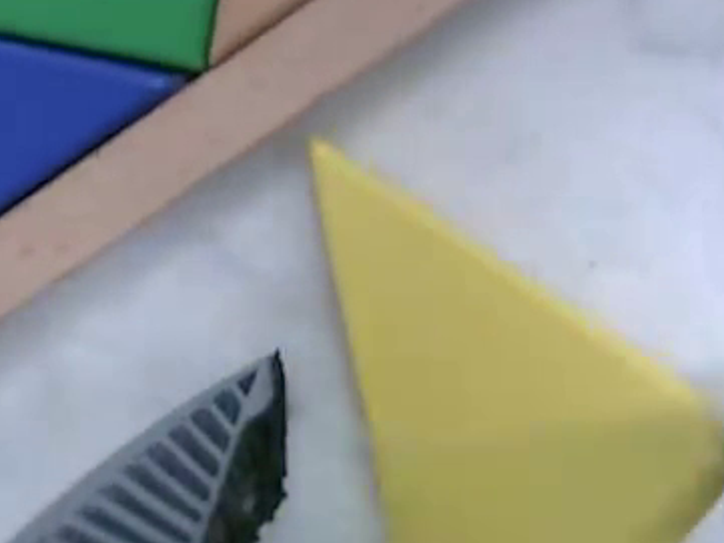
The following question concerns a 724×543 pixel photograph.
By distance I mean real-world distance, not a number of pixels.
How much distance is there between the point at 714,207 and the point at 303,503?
0.068m

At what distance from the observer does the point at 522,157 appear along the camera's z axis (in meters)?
0.115

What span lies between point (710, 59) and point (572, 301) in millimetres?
35

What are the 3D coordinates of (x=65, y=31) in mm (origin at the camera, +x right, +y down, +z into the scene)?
(-34, -27, 100)

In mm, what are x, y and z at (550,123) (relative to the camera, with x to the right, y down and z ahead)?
(24, -19, 114)

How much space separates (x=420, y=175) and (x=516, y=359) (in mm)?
27

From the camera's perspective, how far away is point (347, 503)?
128 mm

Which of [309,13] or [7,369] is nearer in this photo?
[309,13]

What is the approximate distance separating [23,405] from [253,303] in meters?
0.035

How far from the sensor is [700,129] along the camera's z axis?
11.4 centimetres

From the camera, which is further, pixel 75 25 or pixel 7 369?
pixel 7 369

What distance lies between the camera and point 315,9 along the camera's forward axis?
0.101m

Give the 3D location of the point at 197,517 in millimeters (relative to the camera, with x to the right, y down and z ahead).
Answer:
(-18, 26, 98)

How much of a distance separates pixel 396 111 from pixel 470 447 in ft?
0.147

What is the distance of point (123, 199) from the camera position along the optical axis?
4.23 inches

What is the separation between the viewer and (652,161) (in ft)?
0.379

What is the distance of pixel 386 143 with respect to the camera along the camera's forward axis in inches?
4.50

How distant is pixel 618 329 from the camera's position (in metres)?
0.121

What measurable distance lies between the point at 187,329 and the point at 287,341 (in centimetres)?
1.3

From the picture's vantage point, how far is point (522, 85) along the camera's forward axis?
11.3 centimetres
